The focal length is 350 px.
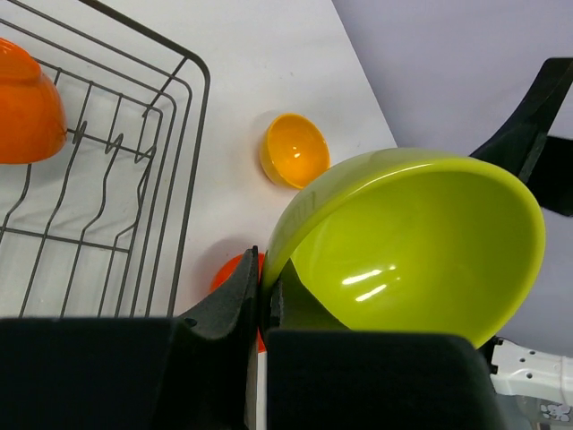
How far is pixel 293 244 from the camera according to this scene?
11.2 cm

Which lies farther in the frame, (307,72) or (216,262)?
(307,72)

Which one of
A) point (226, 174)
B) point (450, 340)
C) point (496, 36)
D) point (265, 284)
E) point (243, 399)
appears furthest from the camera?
point (496, 36)

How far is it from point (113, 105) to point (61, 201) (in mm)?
126

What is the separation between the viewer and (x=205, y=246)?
1.433 ft

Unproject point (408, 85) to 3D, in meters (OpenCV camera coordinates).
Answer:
(0.254, -0.271, 0.717)

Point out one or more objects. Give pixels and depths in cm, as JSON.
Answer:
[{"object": "glossy lime green plastic bowl", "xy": [421, 242], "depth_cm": 17.6}, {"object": "orange bowl", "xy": [27, 103], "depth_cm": 25.9}]

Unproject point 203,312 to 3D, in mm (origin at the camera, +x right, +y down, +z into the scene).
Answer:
(-19, 23, 83)

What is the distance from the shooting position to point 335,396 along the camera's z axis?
30 millimetres

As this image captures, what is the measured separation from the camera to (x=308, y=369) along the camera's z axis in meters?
0.031

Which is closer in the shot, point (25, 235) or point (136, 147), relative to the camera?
point (25, 235)

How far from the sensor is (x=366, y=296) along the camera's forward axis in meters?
0.186

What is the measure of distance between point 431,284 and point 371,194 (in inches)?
2.19

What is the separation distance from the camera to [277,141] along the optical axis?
0.511 metres

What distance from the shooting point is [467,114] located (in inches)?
26.17

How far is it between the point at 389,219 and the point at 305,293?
0.310ft

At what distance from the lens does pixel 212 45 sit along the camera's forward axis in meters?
0.504

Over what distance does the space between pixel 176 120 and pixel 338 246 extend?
342 mm
